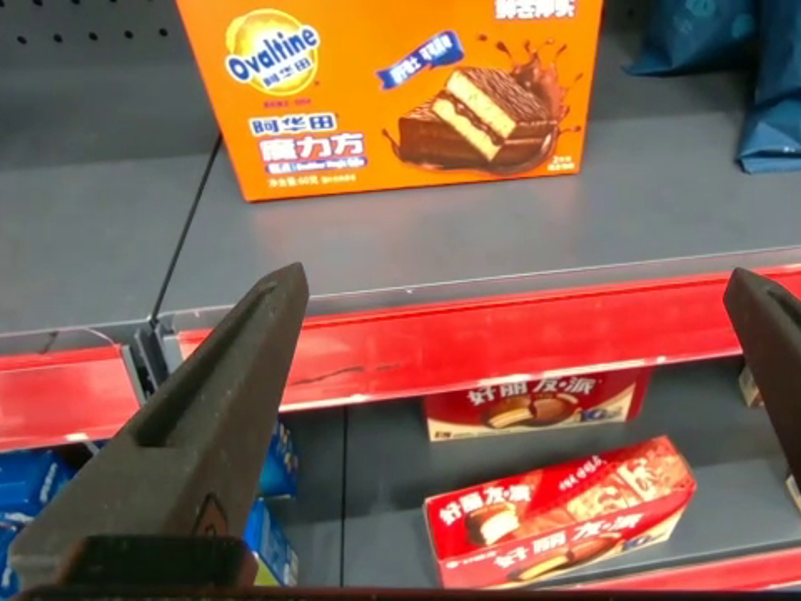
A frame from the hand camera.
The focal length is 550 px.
[INFO] the orange chocolate box at (526, 526) major axis length: 9.6 in
[INFO] the orange chocolate box at (526, 526) span across: 4.0 in
[INFO] depth at the orange chocolate box at (526, 526): 18.7 in
[INFO] depth to the shelf board at (741, 520): 23.2 in
[INFO] the red shelf lip at (44, 399) camera depth: 8.7 in
